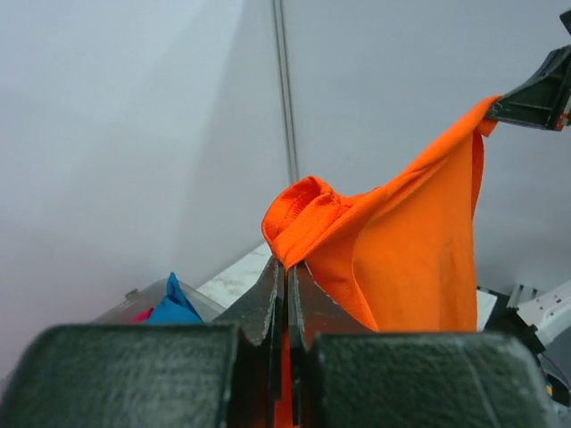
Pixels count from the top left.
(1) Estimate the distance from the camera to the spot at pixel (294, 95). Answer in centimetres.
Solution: 110.8 cm
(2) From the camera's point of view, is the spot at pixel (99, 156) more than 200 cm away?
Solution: No
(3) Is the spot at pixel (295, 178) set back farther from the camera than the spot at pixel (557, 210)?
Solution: Yes
